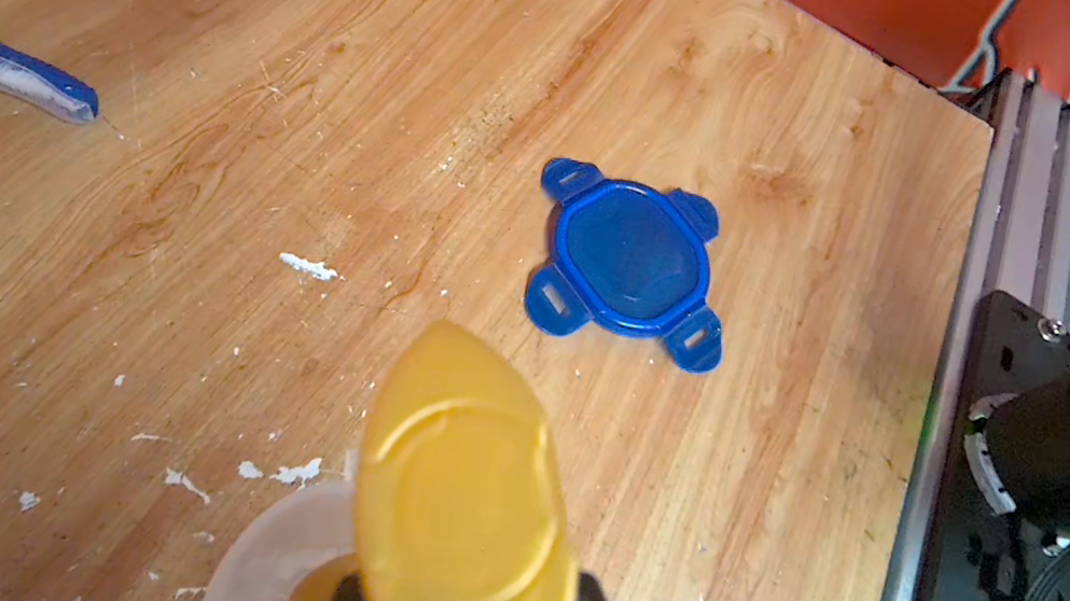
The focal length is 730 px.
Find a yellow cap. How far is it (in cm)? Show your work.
Location: (468, 562)
Edges: (361, 573), (567, 530)
Span in the image = √((567 - 361)² + (573 - 530)²) = 210 px
True span ≈ 2.5 cm
Distance = focal length · true span / span in the image = 730 · 2.5 / 210 = 8.7 cm
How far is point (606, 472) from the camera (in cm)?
37.2
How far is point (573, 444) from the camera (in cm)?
37.5
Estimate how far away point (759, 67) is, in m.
0.552
